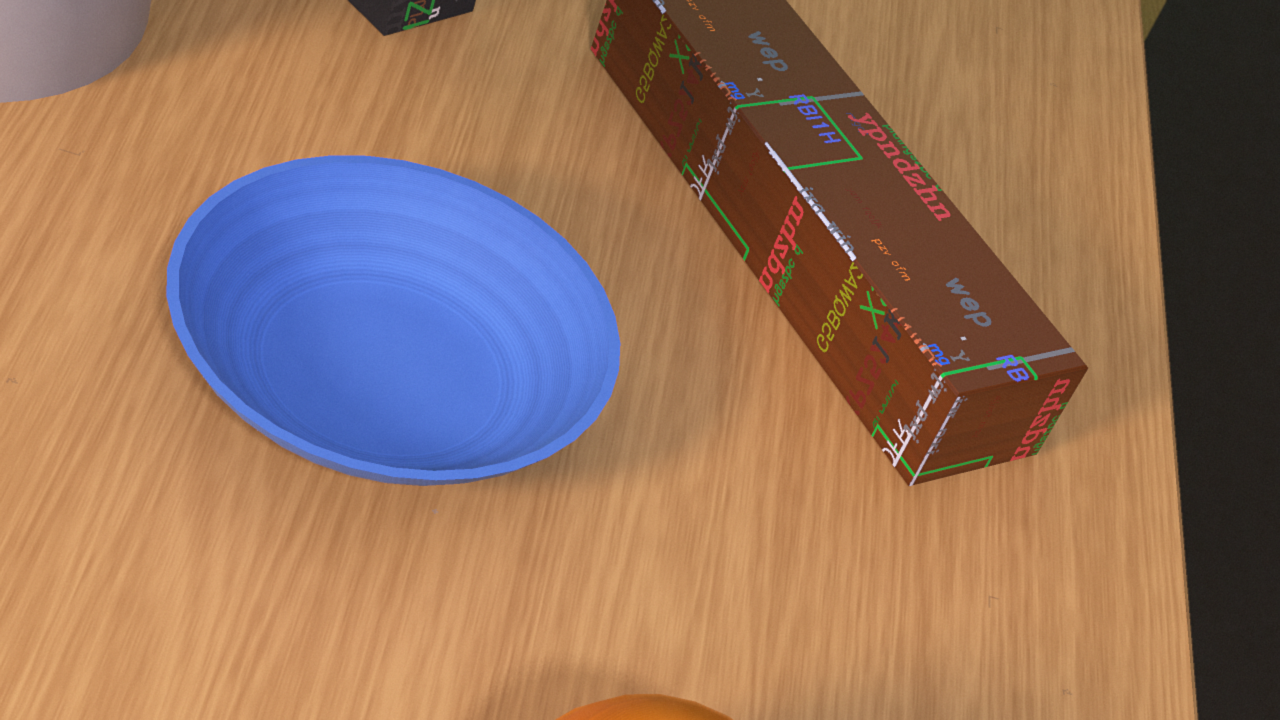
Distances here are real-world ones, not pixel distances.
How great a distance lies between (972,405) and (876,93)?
184 millimetres

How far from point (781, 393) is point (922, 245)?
5.9cm

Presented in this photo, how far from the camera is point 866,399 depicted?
60.8 cm

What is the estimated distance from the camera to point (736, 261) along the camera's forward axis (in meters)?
0.649

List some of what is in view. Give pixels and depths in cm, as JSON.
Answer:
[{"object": "box", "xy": [844, 232], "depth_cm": 61.0}]

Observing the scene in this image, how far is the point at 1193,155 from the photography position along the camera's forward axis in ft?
5.250

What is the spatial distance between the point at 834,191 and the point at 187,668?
0.239 metres

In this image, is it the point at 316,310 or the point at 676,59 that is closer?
the point at 316,310

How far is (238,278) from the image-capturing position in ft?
1.863

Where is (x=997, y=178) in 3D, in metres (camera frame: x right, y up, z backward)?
(0.119, 0.061, -0.718)

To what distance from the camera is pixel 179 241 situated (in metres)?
0.549

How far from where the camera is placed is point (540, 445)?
0.543 meters

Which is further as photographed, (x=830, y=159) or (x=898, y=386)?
(x=830, y=159)

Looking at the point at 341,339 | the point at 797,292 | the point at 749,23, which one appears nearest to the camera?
the point at 341,339

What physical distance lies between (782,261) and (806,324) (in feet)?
0.067

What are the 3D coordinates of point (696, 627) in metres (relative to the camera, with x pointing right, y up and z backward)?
(0.014, -0.067, -0.541)

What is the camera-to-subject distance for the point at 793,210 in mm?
623

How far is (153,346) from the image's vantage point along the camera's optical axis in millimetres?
557
